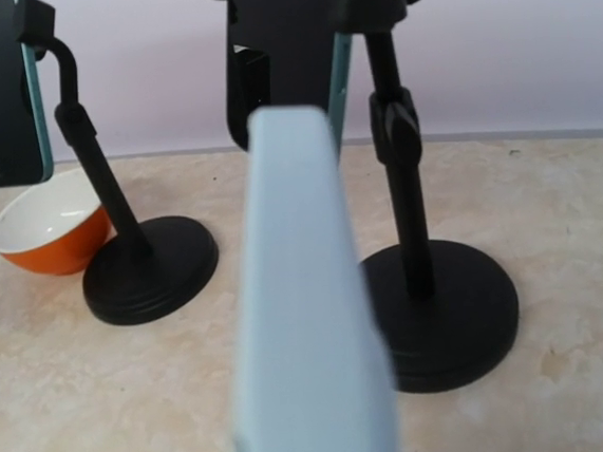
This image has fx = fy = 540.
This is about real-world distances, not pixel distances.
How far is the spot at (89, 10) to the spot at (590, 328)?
Best guess: 54.0 cm.

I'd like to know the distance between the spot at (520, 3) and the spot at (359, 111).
About 17.9 cm apart.

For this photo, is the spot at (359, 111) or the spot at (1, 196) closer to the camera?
The spot at (359, 111) is closest.

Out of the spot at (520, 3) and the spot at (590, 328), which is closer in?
The nearer one is the spot at (590, 328).

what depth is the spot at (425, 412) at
27.3 cm.

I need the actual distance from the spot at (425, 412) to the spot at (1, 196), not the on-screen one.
approx 57.0 cm

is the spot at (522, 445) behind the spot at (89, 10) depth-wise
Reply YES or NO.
NO.

